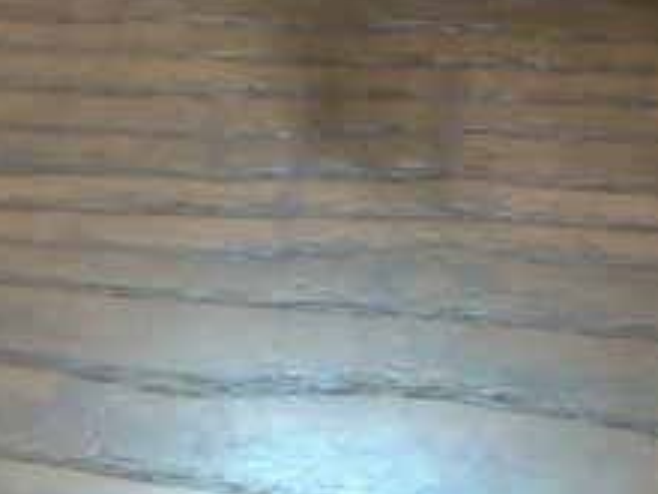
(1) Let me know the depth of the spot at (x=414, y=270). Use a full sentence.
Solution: Looking through the camera, the spot at (x=414, y=270) is about 0.167 meters away.
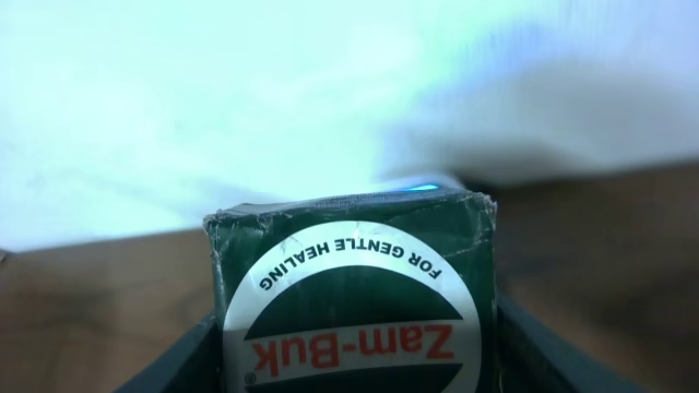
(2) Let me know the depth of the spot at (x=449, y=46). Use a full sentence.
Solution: Looking through the camera, the spot at (x=449, y=46) is about 0.188 meters away.
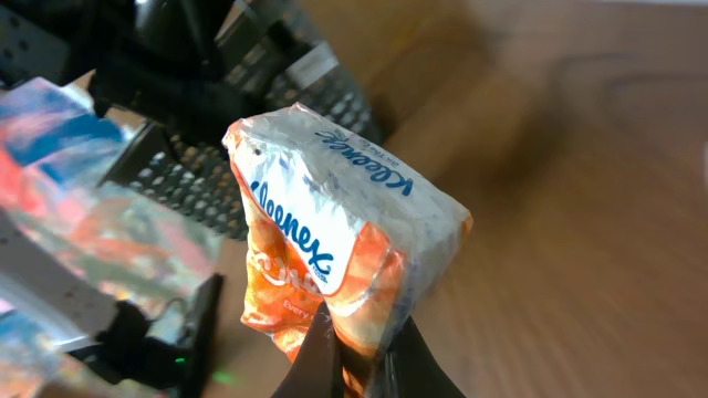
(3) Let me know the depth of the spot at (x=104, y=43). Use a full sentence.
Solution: Looking through the camera, the spot at (x=104, y=43) is about 0.244 meters away.
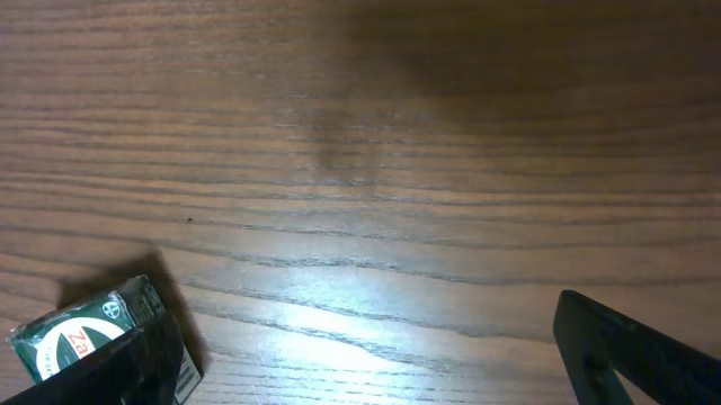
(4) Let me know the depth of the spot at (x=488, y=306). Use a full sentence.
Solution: Looking through the camera, the spot at (x=488, y=306) is about 0.168 meters away.
